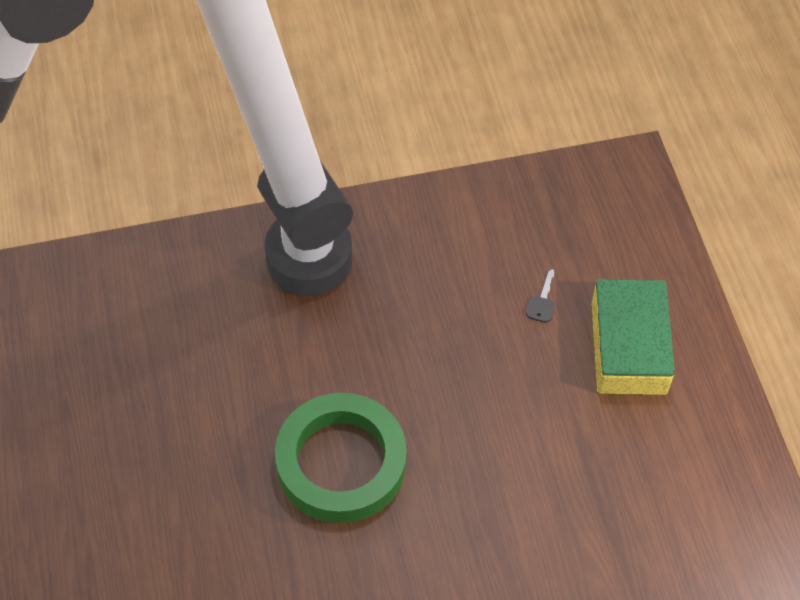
In three-dimensional space, how far apart are the key at [542, 303] and the sponge at [632, 337]?
~0.10 m.
how far apart pixel [357, 174] and pixel [618, 51]
~0.49 m.
Estimate the true distance between pixel [215, 8] and pixel [615, 338].
~0.48 m.
Depth ordering question: the sponge at [632, 337] in front of pixel [127, 207] relative to the camera? Reply YES or NO.
YES.
quick check: pixel [357, 174] or the key at [542, 303] closer to cam?
The key at [542, 303].
Need depth of pixel [618, 51] from the camera.
~2.45 m.
hey which is further back, pixel [68, 125] or pixel [615, 338]
Pixel [68, 125].
How far does the camera sit from pixel [215, 8]?
~1.05 m.
